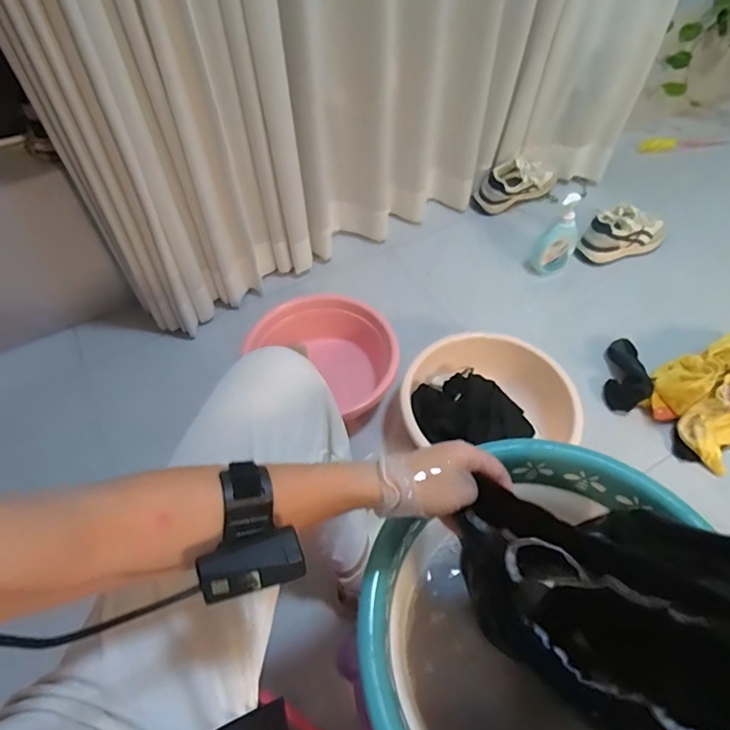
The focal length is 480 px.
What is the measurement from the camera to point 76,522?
11.80 inches

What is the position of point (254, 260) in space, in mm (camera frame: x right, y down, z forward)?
(-267, -252, 1170)

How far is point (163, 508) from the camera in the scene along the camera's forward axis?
334 millimetres

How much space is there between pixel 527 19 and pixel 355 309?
2.641 feet

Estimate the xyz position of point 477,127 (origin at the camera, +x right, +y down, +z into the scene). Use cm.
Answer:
(29.2, -61.8, 125.9)

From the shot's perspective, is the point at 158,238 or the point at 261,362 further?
the point at 158,238

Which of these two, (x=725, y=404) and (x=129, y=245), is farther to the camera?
(x=129, y=245)

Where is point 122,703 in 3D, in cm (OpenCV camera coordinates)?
(-19.0, 26.5, 38.0)

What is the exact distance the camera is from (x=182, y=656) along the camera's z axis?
40.4cm

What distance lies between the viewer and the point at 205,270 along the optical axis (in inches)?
42.78

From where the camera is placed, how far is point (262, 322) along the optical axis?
3.338 feet

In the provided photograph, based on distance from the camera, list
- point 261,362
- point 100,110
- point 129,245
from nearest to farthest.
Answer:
point 261,362, point 100,110, point 129,245

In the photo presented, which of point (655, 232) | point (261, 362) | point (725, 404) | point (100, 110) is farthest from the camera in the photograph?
point (655, 232)

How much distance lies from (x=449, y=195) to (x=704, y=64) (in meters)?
1.07

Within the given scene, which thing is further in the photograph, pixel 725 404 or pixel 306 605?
pixel 725 404

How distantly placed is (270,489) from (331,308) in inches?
28.35

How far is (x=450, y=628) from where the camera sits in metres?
0.53

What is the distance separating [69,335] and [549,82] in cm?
136.2

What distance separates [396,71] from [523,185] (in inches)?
18.57

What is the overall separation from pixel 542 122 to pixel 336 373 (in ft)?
3.13

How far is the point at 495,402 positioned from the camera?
91.4 cm

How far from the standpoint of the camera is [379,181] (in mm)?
1257

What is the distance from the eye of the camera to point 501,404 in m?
0.91
